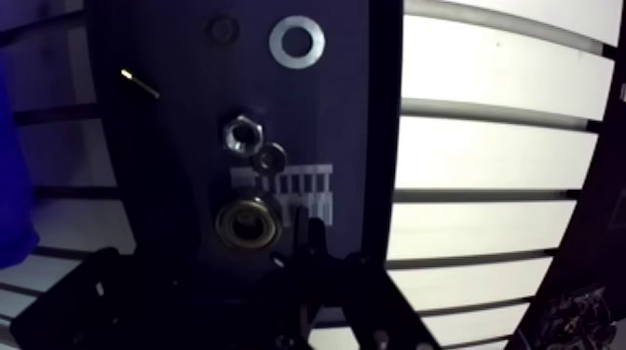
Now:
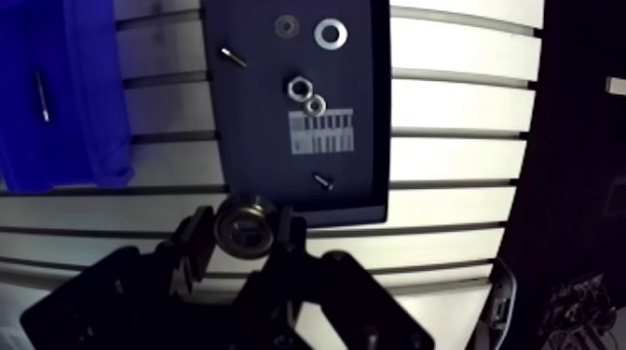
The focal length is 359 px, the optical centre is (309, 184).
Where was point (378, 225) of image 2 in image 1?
hidden
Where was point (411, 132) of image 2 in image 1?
[419, 195]
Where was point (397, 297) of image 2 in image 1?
out of view
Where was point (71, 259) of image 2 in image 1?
[5, 310]
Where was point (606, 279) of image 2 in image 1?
[607, 292]
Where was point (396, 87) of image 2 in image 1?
[405, 125]
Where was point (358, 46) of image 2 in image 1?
[345, 59]
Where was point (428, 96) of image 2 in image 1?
[451, 143]
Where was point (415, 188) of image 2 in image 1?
[421, 266]
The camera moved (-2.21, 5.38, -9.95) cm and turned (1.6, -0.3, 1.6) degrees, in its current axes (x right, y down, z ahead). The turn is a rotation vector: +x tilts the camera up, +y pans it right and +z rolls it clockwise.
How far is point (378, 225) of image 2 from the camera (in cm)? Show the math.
Match in image 1: hidden, so can't triangulate
Depth by eye ~ 33.4 cm
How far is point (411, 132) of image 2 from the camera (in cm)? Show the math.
Match in image 1: (419, 195)
Lens distortion: small
With the camera's turn undone = (419, 195) rotated by (-1.6, 0.3, -1.6) degrees = (422, 202)
Parallax in y = 202 - 132 = 70 px
Pixels from centre = 202 - 184 = 18 px
Depth = (focal length * move down - pixels from centre * move ahead) / parallax = (359 * 5.38 - 18 * (-9.95)) / 70 = (1931.42 - (-179.1)) / 70 = 2110.52 / 70 = 30.2 cm
